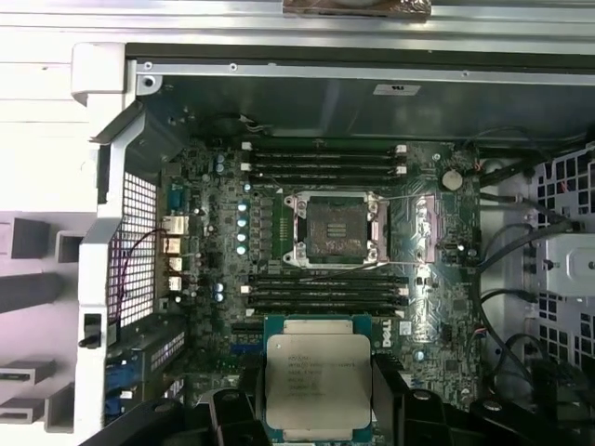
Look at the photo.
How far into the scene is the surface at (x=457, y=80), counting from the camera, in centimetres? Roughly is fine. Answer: 22 centimetres.
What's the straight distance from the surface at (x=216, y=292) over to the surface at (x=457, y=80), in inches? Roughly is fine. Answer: 10 inches.
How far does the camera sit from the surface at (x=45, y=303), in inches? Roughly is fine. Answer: 14 inches.
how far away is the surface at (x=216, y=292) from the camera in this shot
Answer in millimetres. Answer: 351 millimetres.
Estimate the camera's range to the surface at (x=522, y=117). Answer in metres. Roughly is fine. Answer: 0.29 metres.
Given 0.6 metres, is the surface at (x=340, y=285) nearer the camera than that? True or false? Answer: True.
